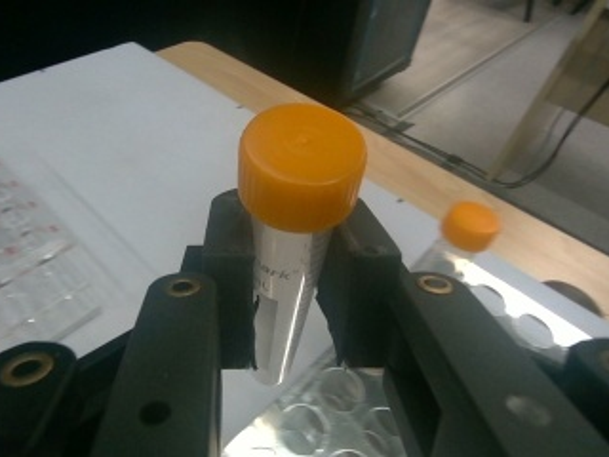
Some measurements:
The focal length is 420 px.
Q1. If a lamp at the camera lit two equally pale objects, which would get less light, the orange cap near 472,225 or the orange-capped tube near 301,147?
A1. the orange cap

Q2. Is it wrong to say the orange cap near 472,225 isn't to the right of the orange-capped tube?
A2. yes

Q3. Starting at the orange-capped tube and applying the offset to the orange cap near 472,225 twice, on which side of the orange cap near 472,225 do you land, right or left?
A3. right

